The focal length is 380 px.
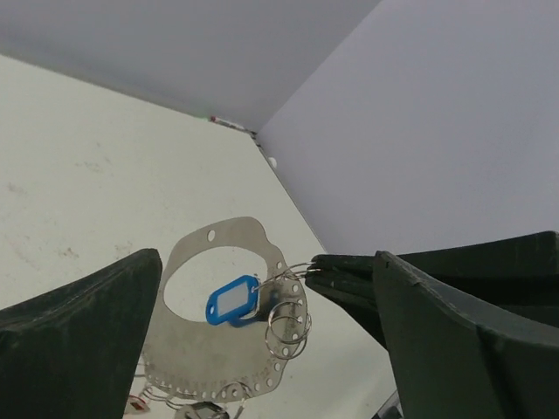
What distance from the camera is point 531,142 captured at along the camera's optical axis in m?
0.735

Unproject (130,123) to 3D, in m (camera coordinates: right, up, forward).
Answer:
(-0.265, 0.153, 0.671)

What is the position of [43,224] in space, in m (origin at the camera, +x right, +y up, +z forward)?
(-0.266, -0.017, 0.421)

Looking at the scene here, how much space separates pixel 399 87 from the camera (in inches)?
35.05

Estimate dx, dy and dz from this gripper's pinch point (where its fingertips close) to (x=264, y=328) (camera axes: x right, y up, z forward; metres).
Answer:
(-0.003, -0.052, 0.075)

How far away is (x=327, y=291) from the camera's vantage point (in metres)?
0.208

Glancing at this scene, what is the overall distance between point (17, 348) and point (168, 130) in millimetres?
723

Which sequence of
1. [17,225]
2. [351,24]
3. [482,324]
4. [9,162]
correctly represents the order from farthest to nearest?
[351,24]
[9,162]
[17,225]
[482,324]

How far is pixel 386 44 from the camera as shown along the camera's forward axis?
913 millimetres

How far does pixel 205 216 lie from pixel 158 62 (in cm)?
34.3

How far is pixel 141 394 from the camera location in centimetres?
37.3

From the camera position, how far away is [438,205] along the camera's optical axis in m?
0.826

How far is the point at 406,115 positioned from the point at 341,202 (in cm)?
25.4

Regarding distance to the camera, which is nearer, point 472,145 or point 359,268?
point 359,268

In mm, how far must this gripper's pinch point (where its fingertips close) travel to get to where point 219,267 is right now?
444

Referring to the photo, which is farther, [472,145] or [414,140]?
[414,140]

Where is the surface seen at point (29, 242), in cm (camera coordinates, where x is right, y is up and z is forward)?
(-26.5, -3.5, 39.6)

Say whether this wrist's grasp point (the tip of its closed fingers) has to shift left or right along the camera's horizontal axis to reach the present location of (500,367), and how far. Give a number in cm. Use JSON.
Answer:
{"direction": "right", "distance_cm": 4.3}

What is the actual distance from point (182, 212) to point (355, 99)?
0.560m

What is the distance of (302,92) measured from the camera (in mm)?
1041

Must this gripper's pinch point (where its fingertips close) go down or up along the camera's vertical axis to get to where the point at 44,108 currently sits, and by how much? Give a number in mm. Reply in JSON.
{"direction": "up", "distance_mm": 165}

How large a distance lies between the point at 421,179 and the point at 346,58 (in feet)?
1.222

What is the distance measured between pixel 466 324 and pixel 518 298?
12.4 centimetres

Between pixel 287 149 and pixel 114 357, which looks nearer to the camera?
pixel 114 357

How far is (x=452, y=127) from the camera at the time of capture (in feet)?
2.687

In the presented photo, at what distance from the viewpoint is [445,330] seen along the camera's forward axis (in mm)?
83

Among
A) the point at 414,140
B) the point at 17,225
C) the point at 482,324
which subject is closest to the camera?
the point at 482,324
